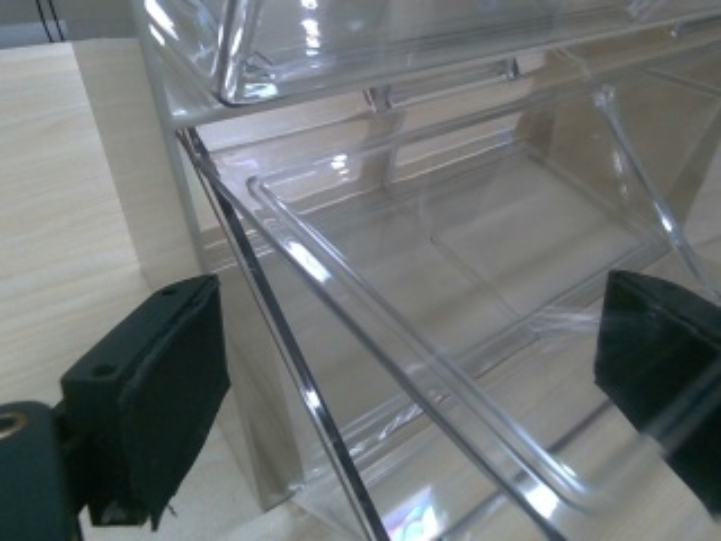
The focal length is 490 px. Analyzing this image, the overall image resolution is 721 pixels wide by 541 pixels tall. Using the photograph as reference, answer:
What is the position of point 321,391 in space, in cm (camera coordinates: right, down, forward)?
(-1.5, 4.7, 19.1)

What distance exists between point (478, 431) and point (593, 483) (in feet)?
0.149

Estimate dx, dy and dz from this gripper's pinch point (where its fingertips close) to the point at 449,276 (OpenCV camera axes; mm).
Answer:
(35, -5, 133)

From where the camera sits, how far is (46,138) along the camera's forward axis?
11.00 inches

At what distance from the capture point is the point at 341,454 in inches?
7.02

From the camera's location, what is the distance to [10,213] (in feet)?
0.782

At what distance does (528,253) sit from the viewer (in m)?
0.264

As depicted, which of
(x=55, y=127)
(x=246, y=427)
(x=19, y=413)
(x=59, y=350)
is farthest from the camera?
(x=55, y=127)

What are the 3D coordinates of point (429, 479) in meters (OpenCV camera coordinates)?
(0.025, 0.076, 0.178)

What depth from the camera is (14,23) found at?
50.63 inches

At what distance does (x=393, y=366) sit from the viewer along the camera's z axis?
0.200 meters

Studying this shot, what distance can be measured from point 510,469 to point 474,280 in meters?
0.095

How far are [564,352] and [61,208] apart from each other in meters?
0.254

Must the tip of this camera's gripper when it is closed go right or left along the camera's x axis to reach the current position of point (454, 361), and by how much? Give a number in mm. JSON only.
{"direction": "right", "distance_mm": 31}

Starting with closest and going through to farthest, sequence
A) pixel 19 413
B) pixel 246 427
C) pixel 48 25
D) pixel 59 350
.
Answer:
pixel 19 413 → pixel 246 427 → pixel 59 350 → pixel 48 25

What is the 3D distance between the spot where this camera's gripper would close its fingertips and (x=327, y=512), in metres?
0.094

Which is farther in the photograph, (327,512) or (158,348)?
(327,512)

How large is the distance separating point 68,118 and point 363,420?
0.256 metres

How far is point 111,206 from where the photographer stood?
0.249m

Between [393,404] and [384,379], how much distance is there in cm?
1.1

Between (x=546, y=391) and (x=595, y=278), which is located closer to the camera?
(x=546, y=391)

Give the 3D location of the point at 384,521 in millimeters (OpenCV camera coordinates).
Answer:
(8, 86, 166)

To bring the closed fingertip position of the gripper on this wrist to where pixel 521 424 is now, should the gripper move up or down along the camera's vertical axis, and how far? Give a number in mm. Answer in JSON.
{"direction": "down", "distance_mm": 54}

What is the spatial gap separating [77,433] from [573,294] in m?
0.234

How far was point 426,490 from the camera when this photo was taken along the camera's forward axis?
0.574 ft

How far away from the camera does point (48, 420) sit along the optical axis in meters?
0.061

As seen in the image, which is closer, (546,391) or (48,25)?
(546,391)
